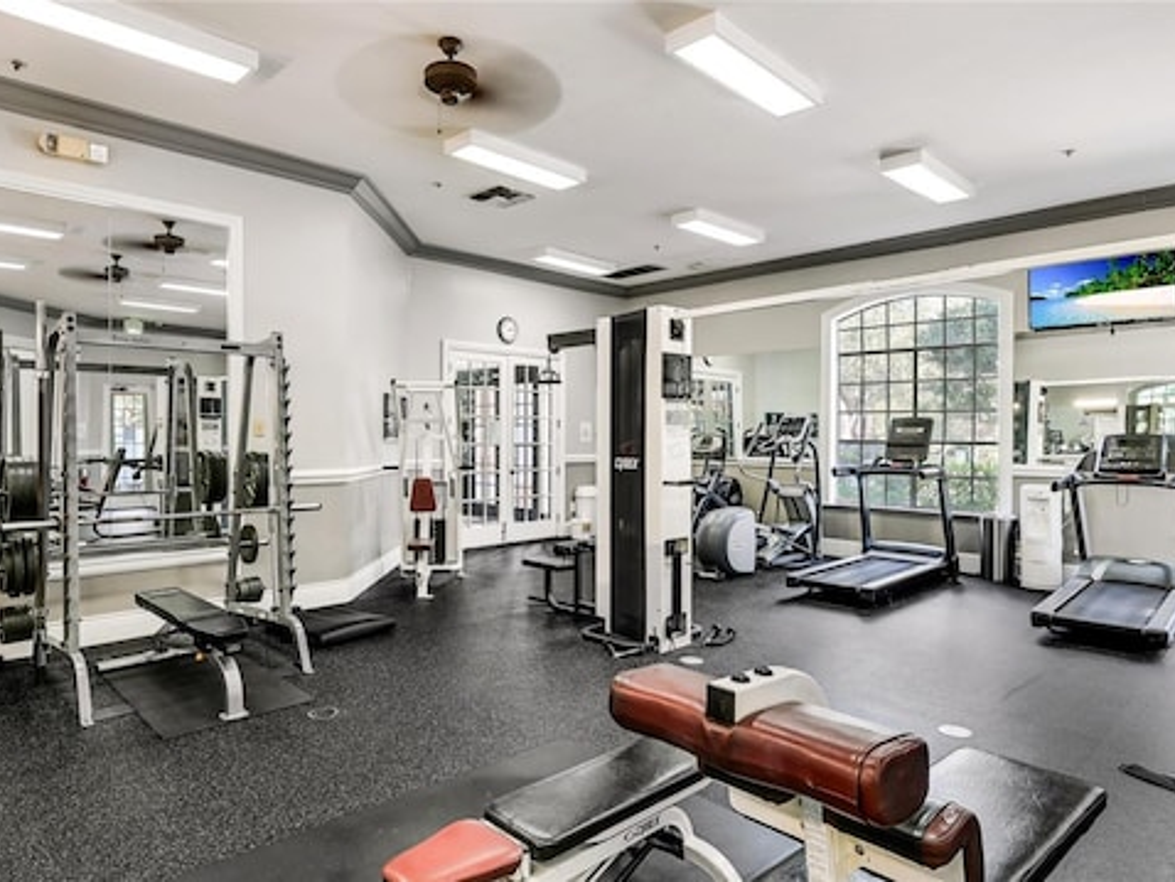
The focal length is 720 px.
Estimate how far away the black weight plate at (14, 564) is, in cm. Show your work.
Endpoints: (15, 539), (11, 597)
True size ≈ 31.6 cm
Size in the image = √((15 − 11)² + (597 − 539)²) = 58 px
Depth = focal length × true size / size in the image = 720 × 31.6 / 58 = 392.3 cm
